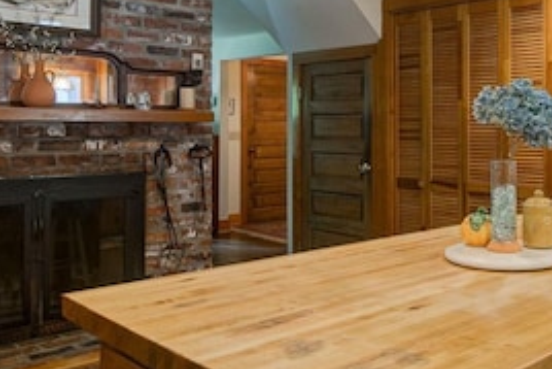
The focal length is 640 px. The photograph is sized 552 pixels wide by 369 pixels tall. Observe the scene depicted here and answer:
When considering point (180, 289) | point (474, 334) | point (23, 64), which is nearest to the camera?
point (474, 334)

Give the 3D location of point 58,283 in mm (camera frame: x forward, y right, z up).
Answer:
(3601, -1086, -491)

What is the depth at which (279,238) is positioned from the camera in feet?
23.1

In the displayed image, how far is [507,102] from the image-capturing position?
164 centimetres

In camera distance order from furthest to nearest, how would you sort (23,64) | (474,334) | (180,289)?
1. (23,64)
2. (180,289)
3. (474,334)

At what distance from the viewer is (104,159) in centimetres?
371

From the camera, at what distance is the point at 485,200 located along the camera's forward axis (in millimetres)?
4010

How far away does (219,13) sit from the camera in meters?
6.09

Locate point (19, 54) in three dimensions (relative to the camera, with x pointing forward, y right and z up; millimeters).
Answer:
(3467, -1276, 673)

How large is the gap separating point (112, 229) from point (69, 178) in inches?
15.1

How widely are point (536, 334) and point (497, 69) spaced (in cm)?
316

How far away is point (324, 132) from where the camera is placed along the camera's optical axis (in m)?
5.18

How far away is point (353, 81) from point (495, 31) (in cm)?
131

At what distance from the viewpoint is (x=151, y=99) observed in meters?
3.87

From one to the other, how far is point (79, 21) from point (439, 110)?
2301 mm

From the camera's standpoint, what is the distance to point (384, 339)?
105 centimetres

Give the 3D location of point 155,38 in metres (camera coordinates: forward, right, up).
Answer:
(3.85, -0.68, 0.86)

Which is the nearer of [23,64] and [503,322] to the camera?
[503,322]

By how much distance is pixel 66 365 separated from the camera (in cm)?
320

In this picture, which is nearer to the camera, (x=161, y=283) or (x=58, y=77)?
(x=161, y=283)

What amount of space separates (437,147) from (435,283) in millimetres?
3049

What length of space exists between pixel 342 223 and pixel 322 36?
1496 mm

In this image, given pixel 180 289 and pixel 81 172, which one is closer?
pixel 180 289
